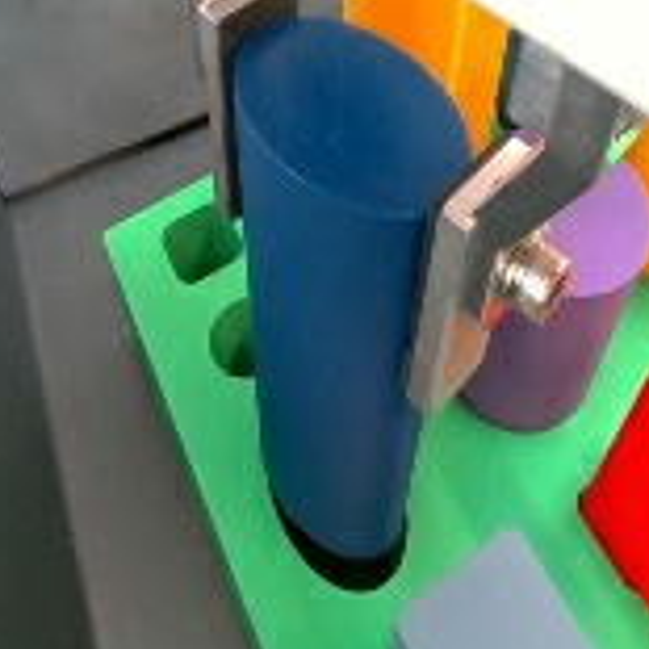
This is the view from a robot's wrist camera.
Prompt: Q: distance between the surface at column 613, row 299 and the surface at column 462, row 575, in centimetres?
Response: about 7.7 cm

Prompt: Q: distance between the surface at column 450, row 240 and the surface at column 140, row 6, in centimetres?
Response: about 28.0 cm

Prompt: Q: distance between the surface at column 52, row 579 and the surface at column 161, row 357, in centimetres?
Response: about 7.1 cm

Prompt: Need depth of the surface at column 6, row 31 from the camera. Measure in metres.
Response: about 0.327 m

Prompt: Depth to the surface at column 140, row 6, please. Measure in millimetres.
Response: about 346 mm

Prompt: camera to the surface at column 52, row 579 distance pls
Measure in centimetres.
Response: about 22.4 cm

